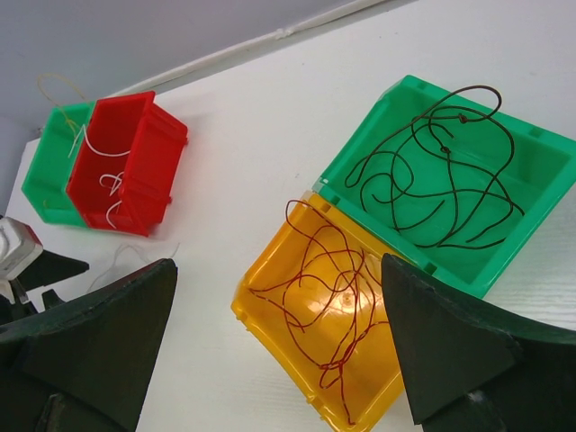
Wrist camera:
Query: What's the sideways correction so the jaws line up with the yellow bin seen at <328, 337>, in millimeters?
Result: 41 millimeters to the right
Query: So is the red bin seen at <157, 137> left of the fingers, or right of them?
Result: Left
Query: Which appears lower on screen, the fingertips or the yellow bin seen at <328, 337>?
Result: The yellow bin seen at <328, 337>
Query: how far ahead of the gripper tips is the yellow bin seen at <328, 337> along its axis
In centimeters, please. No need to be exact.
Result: 4 centimeters
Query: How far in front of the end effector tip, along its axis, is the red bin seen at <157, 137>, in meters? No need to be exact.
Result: 0.30 meters
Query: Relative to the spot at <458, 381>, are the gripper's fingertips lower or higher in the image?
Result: Higher
